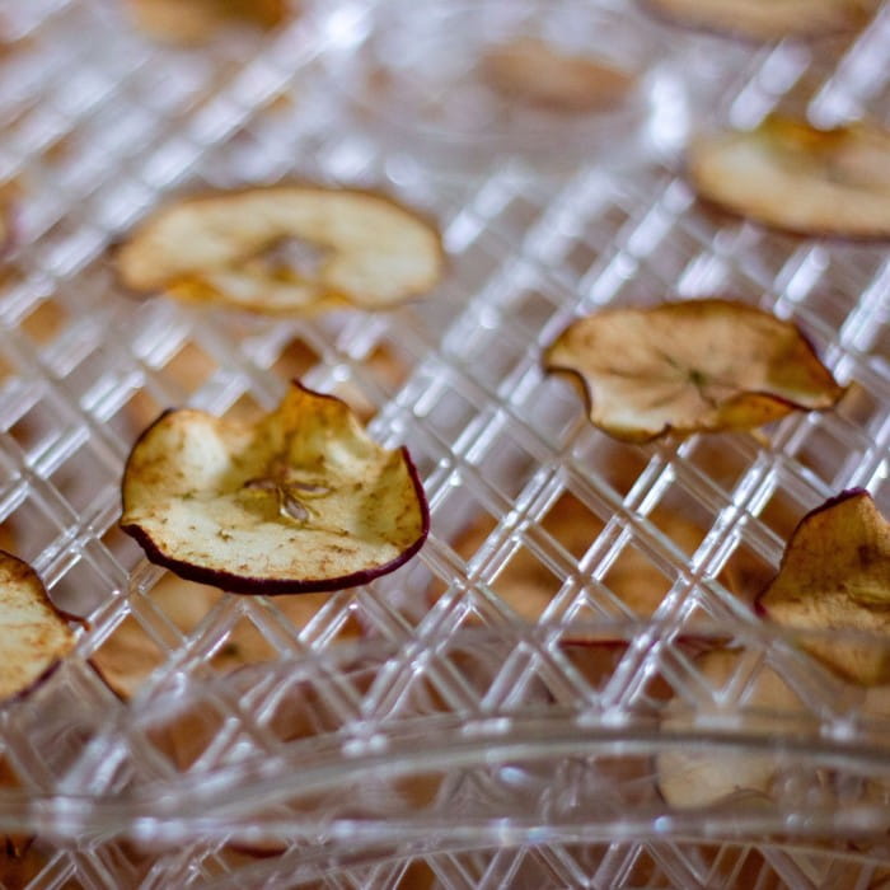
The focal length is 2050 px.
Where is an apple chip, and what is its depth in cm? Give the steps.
Location: (285, 252)
Endpoints: (120, 252), (440, 252)
Size in the image = 440 - 120 = 320 px
True size ~ 6.1 cm
Distance = focal length * true size / size in the image = 2050 * 6.1 / 320 = 39.1 cm
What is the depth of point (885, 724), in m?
0.29
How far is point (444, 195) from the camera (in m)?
0.42
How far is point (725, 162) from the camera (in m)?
0.41
